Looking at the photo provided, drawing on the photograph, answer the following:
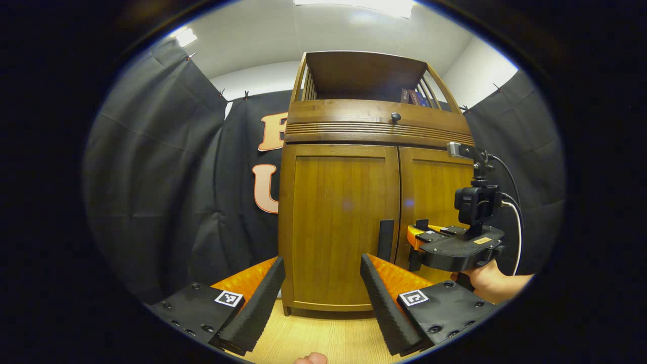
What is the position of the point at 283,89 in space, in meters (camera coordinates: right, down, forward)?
(-0.315, -0.868, 1.064)

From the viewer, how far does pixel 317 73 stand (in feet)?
2.155

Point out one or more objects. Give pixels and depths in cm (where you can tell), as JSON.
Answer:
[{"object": "dark round knob", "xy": [396, 117], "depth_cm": 35.8}, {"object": "dark vertical handle", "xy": [385, 239], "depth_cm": 31.2}, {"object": "pale wood floor", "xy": [323, 338]}, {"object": "open railed shelf", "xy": [364, 76], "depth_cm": 64.9}]

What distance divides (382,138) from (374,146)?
3.4cm

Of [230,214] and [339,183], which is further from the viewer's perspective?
[230,214]

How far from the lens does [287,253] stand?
36.3 cm

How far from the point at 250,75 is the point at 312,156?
5.119 feet

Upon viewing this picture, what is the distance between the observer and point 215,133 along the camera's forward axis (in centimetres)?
90.1

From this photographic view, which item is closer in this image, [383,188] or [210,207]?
[383,188]

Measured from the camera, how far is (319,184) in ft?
1.255

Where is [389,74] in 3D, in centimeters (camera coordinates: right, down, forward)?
(34.9, -64.5, 59.7)

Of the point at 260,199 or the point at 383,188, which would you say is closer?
the point at 383,188

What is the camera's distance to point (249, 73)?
1.164 meters

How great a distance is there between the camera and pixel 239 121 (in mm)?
1027

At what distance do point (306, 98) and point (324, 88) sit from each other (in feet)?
0.974

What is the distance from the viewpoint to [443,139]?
0.343 m

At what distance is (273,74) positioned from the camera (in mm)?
1109

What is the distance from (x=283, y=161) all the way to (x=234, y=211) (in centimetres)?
78.3
